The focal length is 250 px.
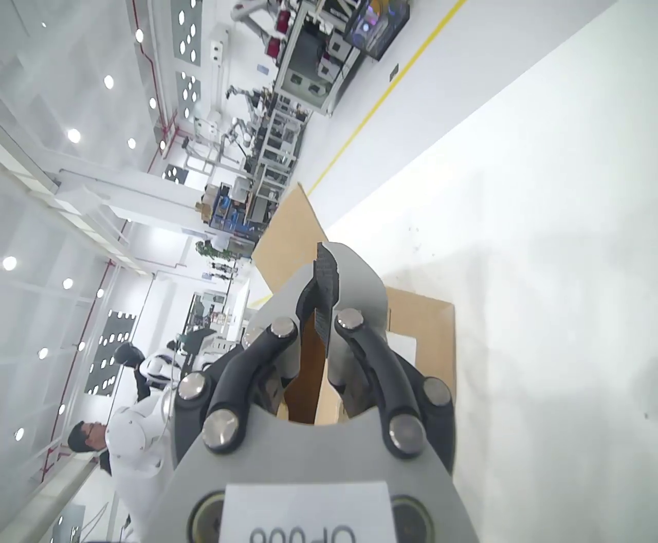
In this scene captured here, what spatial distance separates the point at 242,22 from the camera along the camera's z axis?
2792 mm

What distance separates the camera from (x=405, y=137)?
1.624 meters

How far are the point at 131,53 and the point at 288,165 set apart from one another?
4398mm

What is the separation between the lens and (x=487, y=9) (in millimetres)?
1148

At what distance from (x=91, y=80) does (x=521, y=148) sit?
275.55 inches

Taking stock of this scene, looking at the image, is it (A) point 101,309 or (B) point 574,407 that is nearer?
(B) point 574,407

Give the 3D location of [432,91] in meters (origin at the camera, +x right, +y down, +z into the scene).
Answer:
(0.693, -1.058, 1.457)

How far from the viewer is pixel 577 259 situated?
0.661 ft

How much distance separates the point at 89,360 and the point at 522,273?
8793 mm

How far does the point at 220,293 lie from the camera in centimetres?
680.2

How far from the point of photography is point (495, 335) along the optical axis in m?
0.256

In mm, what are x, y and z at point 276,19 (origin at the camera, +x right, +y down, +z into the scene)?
(-568, -3218, 3065)

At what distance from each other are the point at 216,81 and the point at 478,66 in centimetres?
609.1

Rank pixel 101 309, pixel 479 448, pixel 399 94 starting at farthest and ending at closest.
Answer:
pixel 101 309 → pixel 399 94 → pixel 479 448

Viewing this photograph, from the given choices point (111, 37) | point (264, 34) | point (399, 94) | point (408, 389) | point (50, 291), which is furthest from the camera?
point (50, 291)

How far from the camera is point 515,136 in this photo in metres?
0.279

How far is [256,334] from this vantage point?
0.273 feet

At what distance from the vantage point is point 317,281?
114mm

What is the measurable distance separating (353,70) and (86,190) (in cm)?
544.5

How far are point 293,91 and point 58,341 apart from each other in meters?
7.572

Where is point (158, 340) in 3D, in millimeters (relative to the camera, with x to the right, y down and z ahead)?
(-4216, 2018, 6370)

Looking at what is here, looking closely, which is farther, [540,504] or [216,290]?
[216,290]

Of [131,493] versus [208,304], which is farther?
[208,304]
